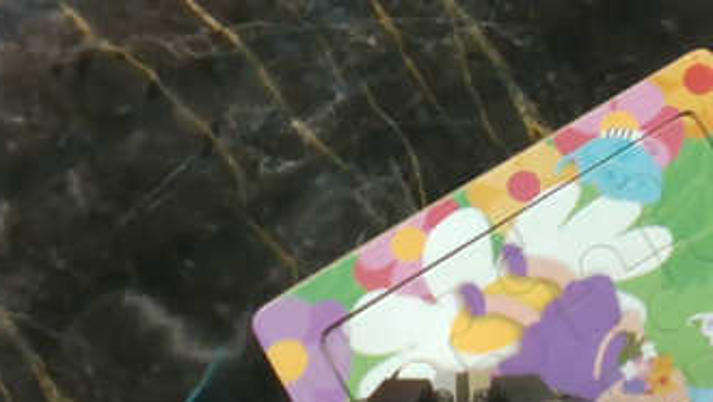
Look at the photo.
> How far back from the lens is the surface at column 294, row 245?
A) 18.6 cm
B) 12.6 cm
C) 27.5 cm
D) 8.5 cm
C
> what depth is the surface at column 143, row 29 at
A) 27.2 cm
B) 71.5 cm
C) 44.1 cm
A
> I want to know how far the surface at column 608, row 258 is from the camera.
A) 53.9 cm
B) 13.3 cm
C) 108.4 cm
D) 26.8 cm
D
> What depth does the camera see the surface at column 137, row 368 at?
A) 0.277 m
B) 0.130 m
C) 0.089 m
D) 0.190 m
A
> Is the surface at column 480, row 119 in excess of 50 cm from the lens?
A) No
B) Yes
A
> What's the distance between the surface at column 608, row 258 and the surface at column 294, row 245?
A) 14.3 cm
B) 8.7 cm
B
